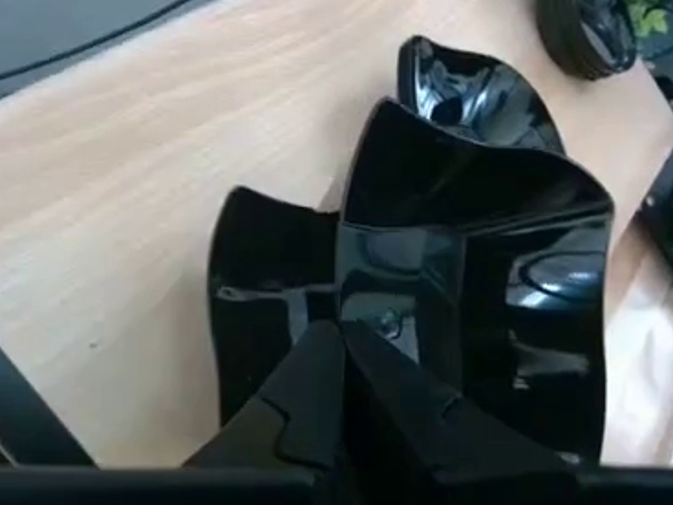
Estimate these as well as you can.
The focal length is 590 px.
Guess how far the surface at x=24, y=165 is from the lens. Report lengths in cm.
15.2 centimetres
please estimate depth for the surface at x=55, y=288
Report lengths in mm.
150 millimetres
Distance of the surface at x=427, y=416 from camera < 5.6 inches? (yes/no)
Yes
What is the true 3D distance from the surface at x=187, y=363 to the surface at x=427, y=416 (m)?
0.111 metres
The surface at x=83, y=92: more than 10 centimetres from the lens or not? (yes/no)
Yes
